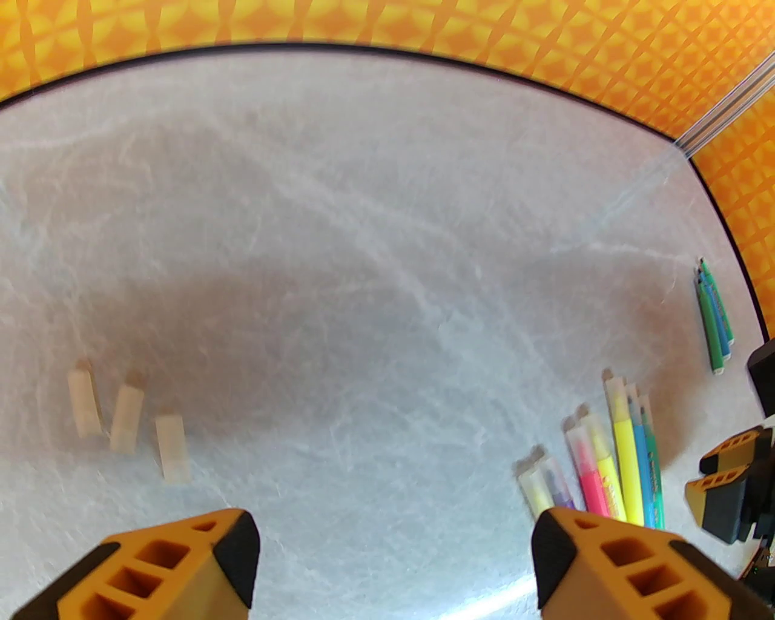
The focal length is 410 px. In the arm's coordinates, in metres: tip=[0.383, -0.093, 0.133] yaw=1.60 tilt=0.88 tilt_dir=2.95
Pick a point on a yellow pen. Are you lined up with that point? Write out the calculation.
Yellow pen: pixel (614, 386)
Going straight down, the gripper lands at: (304, 493)
Offset right in the picture ≈ 0.241 m
Offset up in the picture ≈ 0.067 m
Picture right, in the arm's axes = (cos(yaw), sin(yaw)) = (cos(1.60), sin(1.60)) = (-0.029, 1.000)
Picture up, in the arm's axes = (-sin(yaw), cos(yaw)) = (-1.000, -0.029)
Move = offset right × picture right + offset up × picture up = 0.241 × (-0.029, 1.000) + 0.067 × (-1.000, -0.029) = (-0.074, 0.239) m
Goal = tip + move = (0.383, -0.093) + (-0.074, 0.239) = (0.309, 0.146) m
Distance to move = √((-0.074)² + 0.239²) = 0.250 m
Lined up (within 0.02 m)? 0.250 ≥ 0.02, so no
